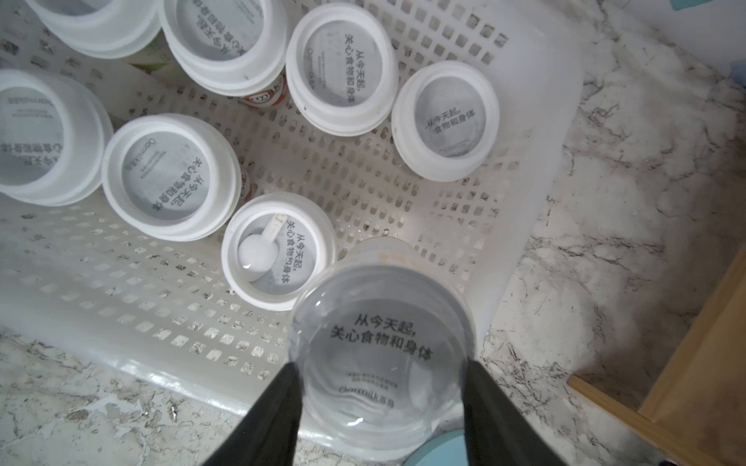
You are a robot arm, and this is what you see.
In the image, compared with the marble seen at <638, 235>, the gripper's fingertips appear lower.
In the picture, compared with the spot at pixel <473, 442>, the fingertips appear higher.
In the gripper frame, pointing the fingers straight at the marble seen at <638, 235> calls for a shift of 11.1 in to the right and 1.6 in down.
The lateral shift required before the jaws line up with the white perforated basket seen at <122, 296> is 6.0 in to the left.
